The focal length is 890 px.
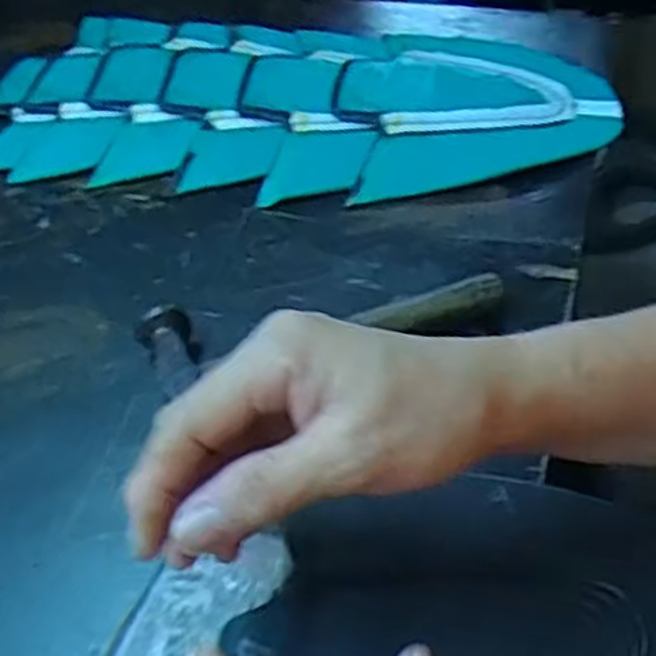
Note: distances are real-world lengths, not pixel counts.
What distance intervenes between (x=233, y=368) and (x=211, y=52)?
472 millimetres

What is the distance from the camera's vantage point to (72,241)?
0.567 meters

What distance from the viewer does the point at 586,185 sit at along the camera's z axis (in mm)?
560

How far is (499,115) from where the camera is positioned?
601 mm

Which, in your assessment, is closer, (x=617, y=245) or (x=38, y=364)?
(x=38, y=364)

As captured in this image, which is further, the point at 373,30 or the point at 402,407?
the point at 373,30

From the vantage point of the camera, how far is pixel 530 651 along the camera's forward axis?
1.054 ft

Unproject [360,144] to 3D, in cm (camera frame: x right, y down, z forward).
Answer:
(2.2, -12.2, 59.6)

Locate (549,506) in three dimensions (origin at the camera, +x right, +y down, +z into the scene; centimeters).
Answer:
(9.4, 7.5, 36.7)

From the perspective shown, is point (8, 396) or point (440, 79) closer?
point (8, 396)

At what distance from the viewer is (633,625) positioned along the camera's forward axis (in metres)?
0.323

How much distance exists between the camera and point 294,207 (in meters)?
0.566

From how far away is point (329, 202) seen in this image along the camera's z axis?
56.8 cm

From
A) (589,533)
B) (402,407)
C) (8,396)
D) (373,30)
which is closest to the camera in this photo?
(402,407)

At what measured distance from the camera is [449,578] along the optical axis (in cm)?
34.4

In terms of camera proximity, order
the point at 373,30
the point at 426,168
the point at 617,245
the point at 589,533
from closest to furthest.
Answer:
the point at 589,533
the point at 426,168
the point at 373,30
the point at 617,245

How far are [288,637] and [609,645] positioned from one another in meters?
0.120

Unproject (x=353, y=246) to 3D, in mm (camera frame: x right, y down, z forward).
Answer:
(16, -49, 535)

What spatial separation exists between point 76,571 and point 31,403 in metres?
0.111

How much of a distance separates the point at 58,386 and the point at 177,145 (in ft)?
0.710

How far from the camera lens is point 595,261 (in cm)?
157.8

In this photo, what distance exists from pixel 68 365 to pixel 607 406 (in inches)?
11.84

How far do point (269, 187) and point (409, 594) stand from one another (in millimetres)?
316
